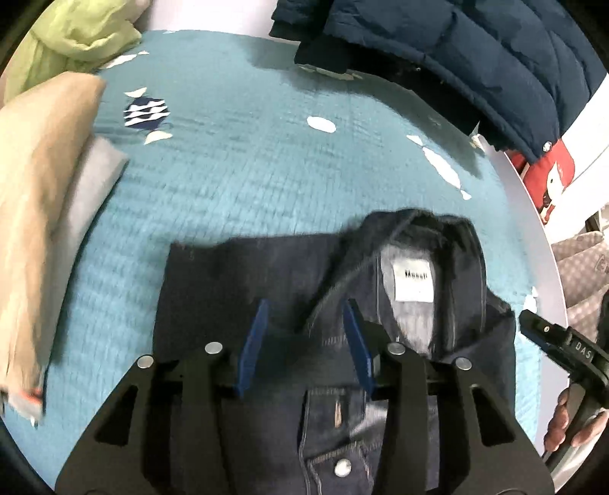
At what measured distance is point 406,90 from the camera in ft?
1.798

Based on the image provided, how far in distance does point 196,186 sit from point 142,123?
0.506 feet

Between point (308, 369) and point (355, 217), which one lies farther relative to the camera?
point (355, 217)

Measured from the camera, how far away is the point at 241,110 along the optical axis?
287 millimetres

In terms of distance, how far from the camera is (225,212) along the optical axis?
213mm

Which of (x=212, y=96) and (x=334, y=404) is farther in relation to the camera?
(x=212, y=96)

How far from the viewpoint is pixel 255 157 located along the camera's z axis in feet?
0.838

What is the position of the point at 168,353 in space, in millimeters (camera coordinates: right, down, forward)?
(-100, 77, 135)

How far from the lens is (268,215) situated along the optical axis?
0.226 meters

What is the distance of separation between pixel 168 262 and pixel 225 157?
138 mm

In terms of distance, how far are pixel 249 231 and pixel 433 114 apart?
644 millimetres

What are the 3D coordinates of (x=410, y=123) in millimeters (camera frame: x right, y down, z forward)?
(238, -284, 441)

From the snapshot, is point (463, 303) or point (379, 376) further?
point (463, 303)

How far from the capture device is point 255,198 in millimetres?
231

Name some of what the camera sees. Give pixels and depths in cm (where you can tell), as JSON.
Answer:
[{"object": "red cushion", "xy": [548, 178]}, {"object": "navy puffer jacket", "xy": [456, 57]}, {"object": "teal bedspread", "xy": [243, 160], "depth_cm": 24.8}, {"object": "dark denim jacket", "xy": [236, 274], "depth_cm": 18.2}]

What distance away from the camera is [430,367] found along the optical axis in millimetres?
69

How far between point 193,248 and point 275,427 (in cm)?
16.1

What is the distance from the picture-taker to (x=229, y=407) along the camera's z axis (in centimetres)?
13.6
